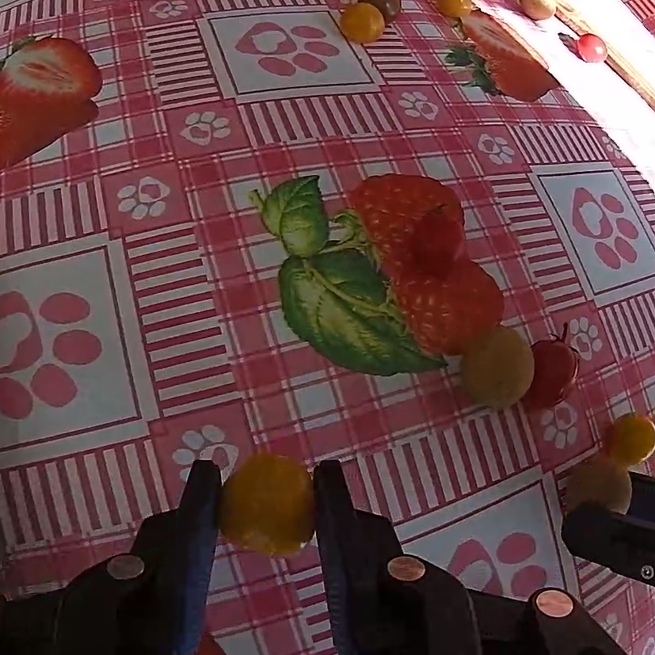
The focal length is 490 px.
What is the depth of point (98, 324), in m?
0.155
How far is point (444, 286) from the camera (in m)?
0.172
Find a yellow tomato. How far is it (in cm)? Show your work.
Location: (268, 496)
Opposite edges: (259, 551), (279, 455)
Span in pixels = √((279 − 259)² + (551 − 455)²) = 98 px
Physical span ≈ 2.4 cm
Depth = focal length × physical span ÷ span in pixels = 490 × 2.4 ÷ 98 = 12.0 cm
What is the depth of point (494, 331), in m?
0.150
